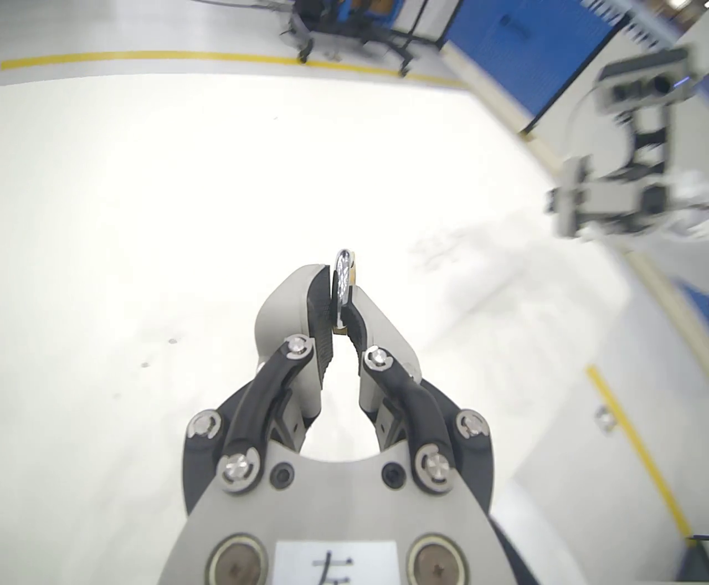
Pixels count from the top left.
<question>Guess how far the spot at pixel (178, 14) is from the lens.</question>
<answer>Approximately 161.5 cm.</answer>
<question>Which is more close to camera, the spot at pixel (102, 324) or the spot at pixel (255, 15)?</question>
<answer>Pretty sure it's the spot at pixel (102, 324).</answer>
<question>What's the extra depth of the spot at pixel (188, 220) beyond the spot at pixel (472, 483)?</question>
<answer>The spot at pixel (188, 220) sits 18.0 cm further back.</answer>
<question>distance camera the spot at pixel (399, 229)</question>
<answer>It's roughly 33.0 cm from the lens.</answer>
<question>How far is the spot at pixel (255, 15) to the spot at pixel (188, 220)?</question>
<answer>About 275.3 cm apart.</answer>
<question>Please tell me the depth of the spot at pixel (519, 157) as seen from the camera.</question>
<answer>About 56.7 cm from the camera.</answer>
